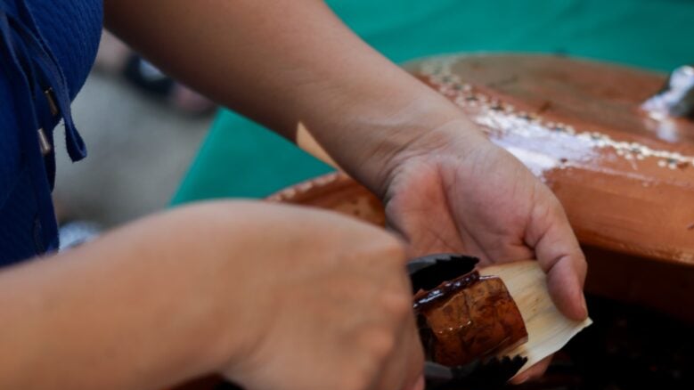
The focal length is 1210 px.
Could you tell me how far apart the food held in hand at (468, 319) and the dried corn husk wrapper at (534, 347) really are? Tell me briefly. Estimated: 6.3 cm.
Work out whether the food held in hand or the spot at pixel (526, 158) is the more distant one. Tell me briefly. I'd go with the spot at pixel (526, 158).
Checking: how far is the dried corn husk wrapper from my camera right now? Tell me briefly. Depth: 60.1 cm.
Judging from the image, how far is the spot at pixel (241, 25) from the spot at pixel (526, 158)? Tell me briefly. ~17.5 cm
What's the range from the camera to the spot at pixel (308, 111)? Tell me briefly. It's roughly 68.5 cm from the lens.
